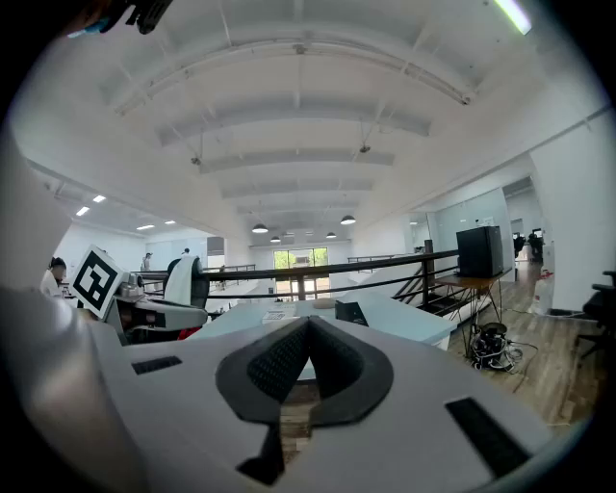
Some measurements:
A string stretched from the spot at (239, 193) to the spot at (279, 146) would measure 2.30 meters.
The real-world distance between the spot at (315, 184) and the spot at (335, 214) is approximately 2.16 meters.
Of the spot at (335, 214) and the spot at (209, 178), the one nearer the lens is the spot at (209, 178).
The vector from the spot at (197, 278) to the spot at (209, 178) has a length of 4.20 meters.
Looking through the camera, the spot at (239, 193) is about 4.58 meters away.
